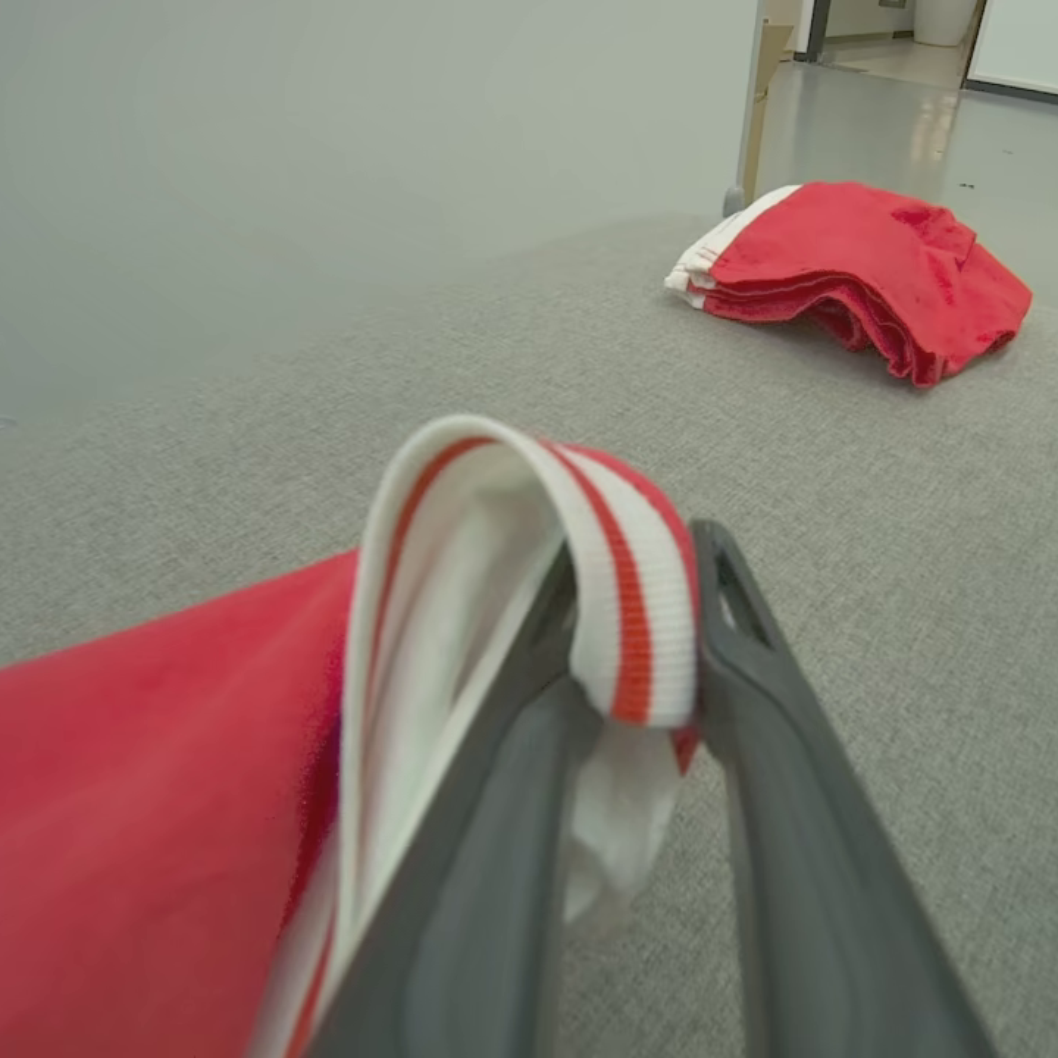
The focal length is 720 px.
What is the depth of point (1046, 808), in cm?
18.1
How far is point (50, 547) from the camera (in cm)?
21.8
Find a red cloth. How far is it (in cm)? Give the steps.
Pixel: (858, 259)
Edges: (742, 230), (1017, 327)
Size in pixels = sqrt((1017 - 742)^2 + (327 - 230)^2) = 292 px
Physical size: about 15.0 cm
Distance = focal length * physical size / size in pixels = 720 * 15.0 / 292 = 37.0 cm
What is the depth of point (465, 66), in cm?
67.6
